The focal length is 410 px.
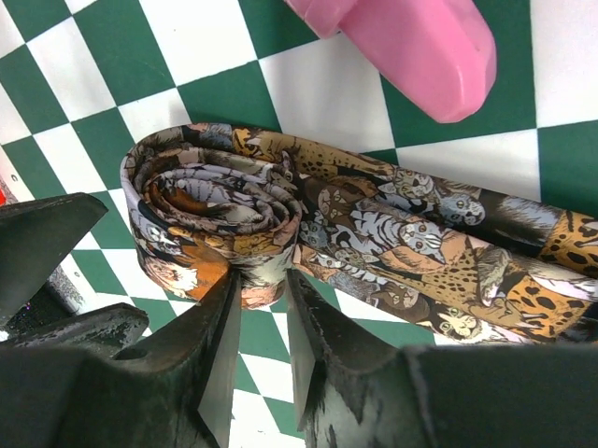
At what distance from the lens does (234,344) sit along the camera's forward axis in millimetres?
118

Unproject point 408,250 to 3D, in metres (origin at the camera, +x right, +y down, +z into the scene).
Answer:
(0.034, 0.008, 0.132)

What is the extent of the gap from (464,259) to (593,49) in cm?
5.9

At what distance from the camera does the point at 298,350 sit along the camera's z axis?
105 millimetres

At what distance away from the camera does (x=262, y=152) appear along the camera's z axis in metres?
0.146

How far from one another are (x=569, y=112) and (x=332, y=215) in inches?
2.75

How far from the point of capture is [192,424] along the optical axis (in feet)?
0.194

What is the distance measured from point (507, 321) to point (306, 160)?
0.269 ft

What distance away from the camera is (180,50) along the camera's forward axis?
14.0 cm

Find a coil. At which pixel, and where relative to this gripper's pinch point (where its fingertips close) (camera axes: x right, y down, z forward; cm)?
(216,201), offset (-1.5, -2.8, -1.0)

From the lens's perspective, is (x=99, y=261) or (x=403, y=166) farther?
(x=99, y=261)

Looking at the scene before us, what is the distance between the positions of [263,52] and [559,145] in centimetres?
8.8

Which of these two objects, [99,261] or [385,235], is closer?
[385,235]

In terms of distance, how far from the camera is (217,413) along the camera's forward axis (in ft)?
0.273

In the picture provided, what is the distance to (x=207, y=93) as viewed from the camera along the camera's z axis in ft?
0.475

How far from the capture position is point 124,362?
6.5 centimetres

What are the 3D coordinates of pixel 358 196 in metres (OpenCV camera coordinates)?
(0.019, -0.009, 0.133)

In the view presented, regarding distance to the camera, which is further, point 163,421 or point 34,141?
point 34,141
